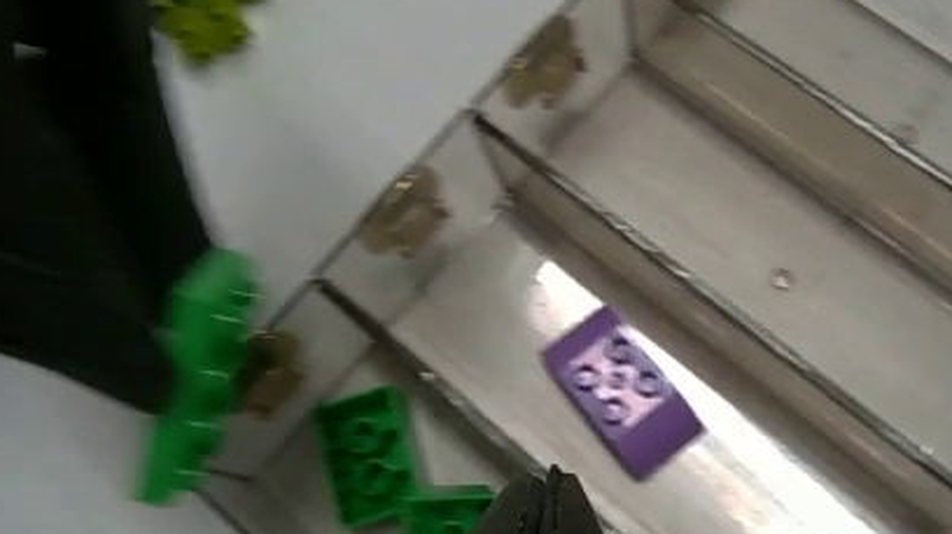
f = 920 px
Question: Sweeping the purple lego at (x=607, y=374) away from the green lego at (x=362, y=427) means moving it which way in the image, right or left?
Answer: right

Question: If this photo were turned upside down, would the purple lego at (x=607, y=374) show up to the right or left of the green lego at (x=362, y=427)?
Answer: left

